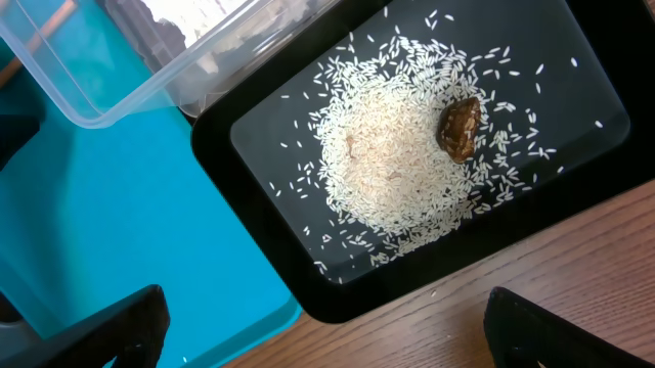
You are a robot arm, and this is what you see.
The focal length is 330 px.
In terms of distance to the camera, between the point at (138, 268) and the point at (211, 32) the larger belongs to the point at (138, 268).
The point at (148, 202) lies at roughly 30 cm from the camera.
Between the point at (452, 55) and the point at (256, 253), the object deeper in the scene is the point at (256, 253).
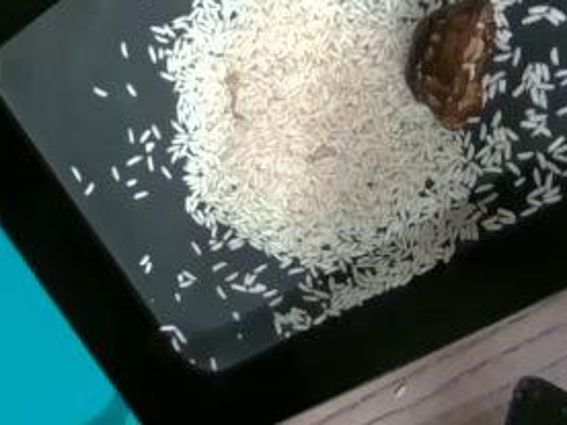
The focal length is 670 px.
In terms of distance to the camera, between the point at (337, 124) and the point at (38, 415) the larger belongs to the point at (38, 415).
The point at (192, 302) lies at roughly 28 cm from the camera.
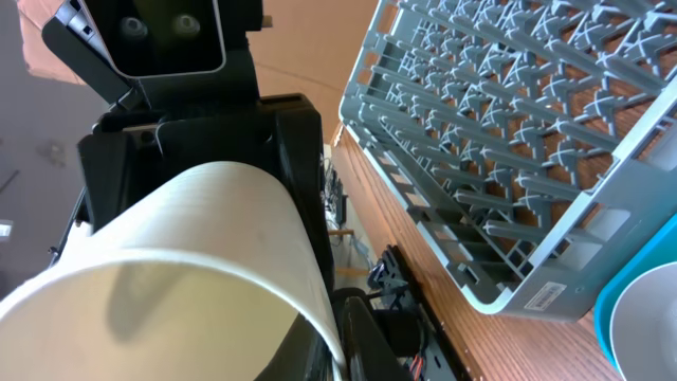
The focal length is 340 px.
In terms of distance to the camera, between the point at (33, 175) and the point at (311, 217) the larger belongs to the point at (33, 175).
The point at (442, 146) lies at roughly 50 cm from the camera.
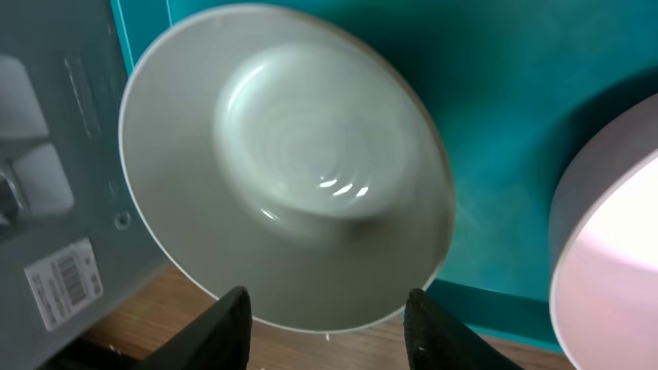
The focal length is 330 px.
In terms of distance to the camera, between the point at (129, 323) and the point at (175, 109) the larger belongs to the point at (129, 323).
The point at (92, 333) lies at roughly 30 cm from the camera.
